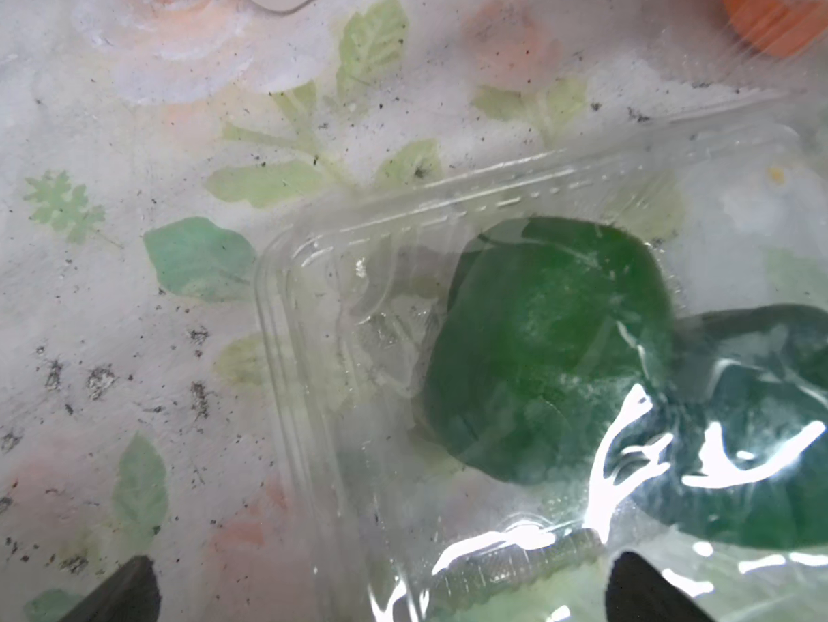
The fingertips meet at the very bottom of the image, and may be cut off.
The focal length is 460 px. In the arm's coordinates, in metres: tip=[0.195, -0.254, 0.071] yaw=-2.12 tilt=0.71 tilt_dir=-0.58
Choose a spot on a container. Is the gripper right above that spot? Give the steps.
Container: pixel (464, 563)
Going straight down, the gripper lands at: (383, 530)
Offset right in the image: about 0.027 m
Offset up in the image: about -0.010 m
Image right, in the arm's axes = (cos(yaw), sin(yaw)) = (cos(-2.12), sin(-2.12)) = (-0.522, -0.853)
Image up, in the arm's axes = (-sin(yaw), cos(yaw)) = (0.853, -0.522)
Move = offset right * image right + offset up * image up = 0.027 * (-0.522, -0.853) + (-0.010) * (0.853, -0.522) = (-0.023, -0.018) m
Goal = tip + move = (0.195, -0.254) + (-0.023, -0.018) = (0.172, -0.272) m
Length of the move = sqrt((-0.023)^2 + (-0.018)^2) = 0.029 m
Lined up (within 0.02 m)? 0.029 >= 0.02, so no
